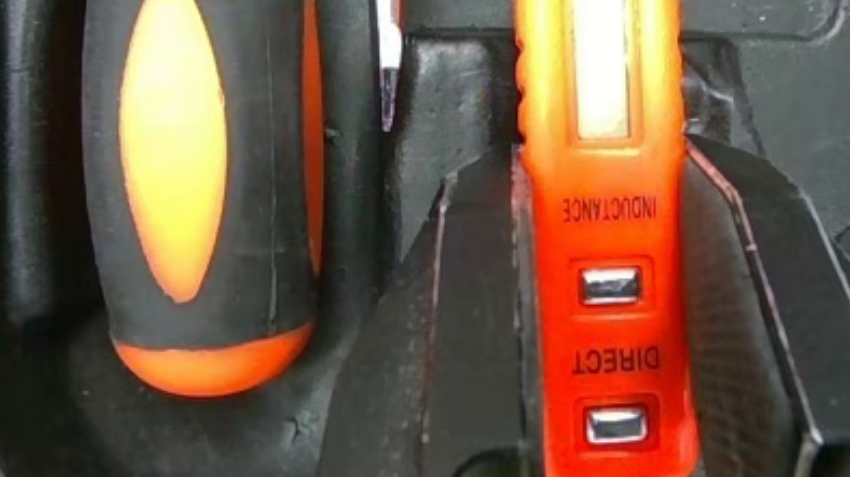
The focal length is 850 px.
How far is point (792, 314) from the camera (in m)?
0.064
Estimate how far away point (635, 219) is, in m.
0.090
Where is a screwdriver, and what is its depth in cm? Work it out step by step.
Location: (199, 39)
Edge pixels: (88, 5), (313, 3)
Span in pixels = √((313 - 88)² + (5 - 3)²) = 225 px
Real span ≈ 2.3 cm
Distance from the camera = focal length · real span / span in pixels = 850 · 2.3 / 225 = 8.7 cm
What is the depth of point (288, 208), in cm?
9.1
